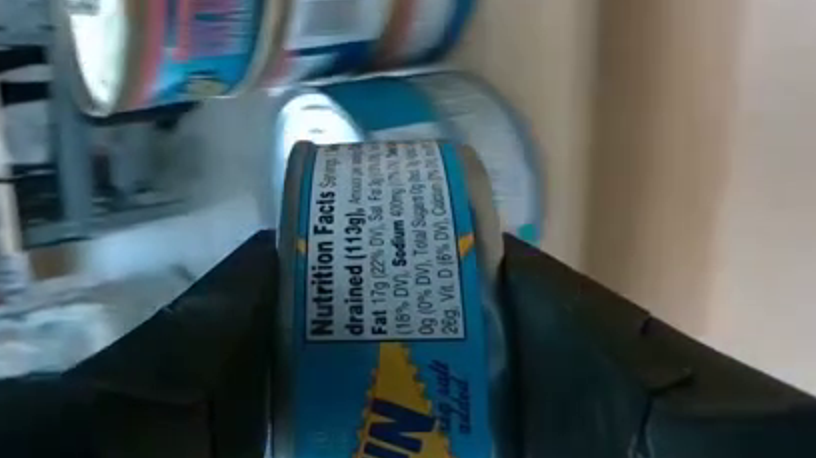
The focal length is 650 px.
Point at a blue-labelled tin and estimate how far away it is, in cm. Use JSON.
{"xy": [389, 411], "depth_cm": 8.1}
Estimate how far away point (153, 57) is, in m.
0.17
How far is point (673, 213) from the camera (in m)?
0.22
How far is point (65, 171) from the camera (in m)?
2.89
